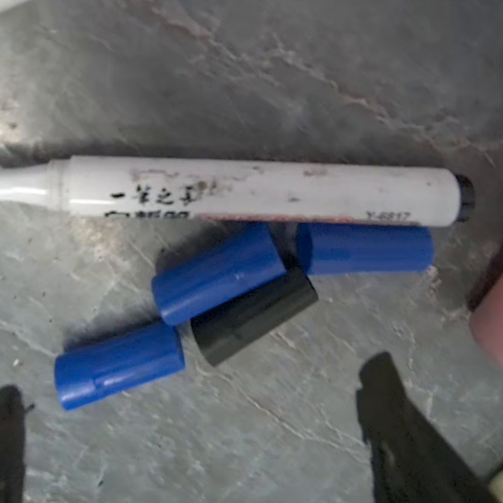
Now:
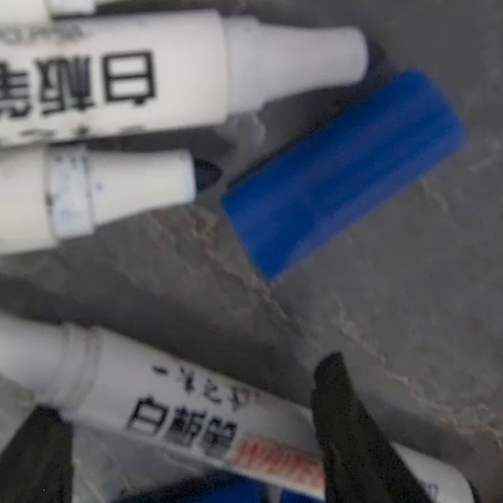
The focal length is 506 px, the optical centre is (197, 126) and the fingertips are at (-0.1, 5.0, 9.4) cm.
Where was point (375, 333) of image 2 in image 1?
[317, 58]
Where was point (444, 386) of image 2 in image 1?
[403, 103]
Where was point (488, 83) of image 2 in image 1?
out of view
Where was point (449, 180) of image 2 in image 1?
out of view
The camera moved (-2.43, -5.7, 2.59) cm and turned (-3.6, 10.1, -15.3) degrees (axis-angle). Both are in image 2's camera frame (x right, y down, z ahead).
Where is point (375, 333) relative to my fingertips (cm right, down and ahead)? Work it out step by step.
In image 1: (317, 58)
Lens distortion: small
With the camera's turn undone = (317, 58) rotated by (3.6, -10.1, 15.3) degrees = (245, 50)
Shift in y = 50 - 333 = -283 px
Pixels from centre = 50 - 126 = -76 px
Depth = (focal length * move down - pixels from centre * move ahead) / shift = (506 * (-5.7) - (-76) * 2.59) / (-283) = (-2884.2 - (-196.84)) / (-283) = -2687.36 / (-283) = 9.5 cm
Right of the camera ~ 3.3 cm
Down from the camera ~ 3.6 cm
From the fingertips = (right, down, depth) - fingertips = (3.3, 3.6, 9.5) - (-0.1, 5.0, 9.4) = (3.4, -1.4, 0.1) cm
Between the fingers? maybe
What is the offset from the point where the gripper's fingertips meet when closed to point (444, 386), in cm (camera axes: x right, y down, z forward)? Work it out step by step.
In image 1: (403, 103)
Lens distortion: small
With the camera's turn undone = (403, 103) rotated by (3.6, -10.1, 15.3) degrees = (309, 114)
Shift in y = 114 - 386 = -272 px
Pixels from centre = 114 - 126 = -12 px
Depth = (focal length * move down - pixels from centre * move ahead) / shift = (506 * (-5.7) - (-12) * 2.59) / (-272) = (-2884.2 - (-31.08)) / (-272) = -2853.12 / (-272) = 10.5 cm
Right of the camera ~ 5.1 cm
Down from the camera ~ 5.1 cm
From the fingertips = (right, down, depth) - fingertips = (5.1, 5.1, 10.5) - (-0.1, 5.0, 9.4) = (5.2, 0.1, 1.1) cm
Between the fingers? no
